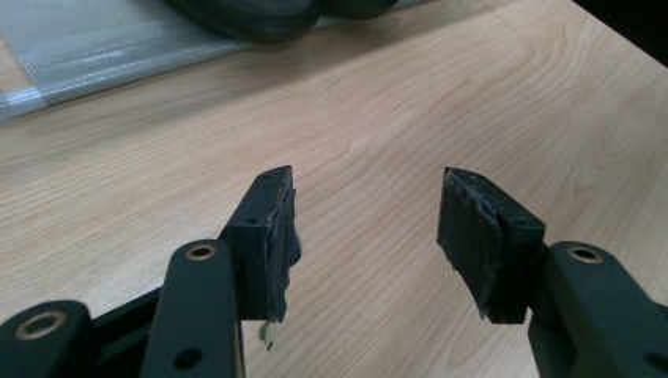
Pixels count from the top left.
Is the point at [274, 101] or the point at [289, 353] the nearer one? point at [289, 353]
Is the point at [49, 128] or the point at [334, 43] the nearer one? point at [49, 128]
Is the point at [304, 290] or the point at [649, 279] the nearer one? point at [304, 290]
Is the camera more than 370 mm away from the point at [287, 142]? no
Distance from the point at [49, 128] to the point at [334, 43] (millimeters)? 205
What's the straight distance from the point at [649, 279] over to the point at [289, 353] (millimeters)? 258
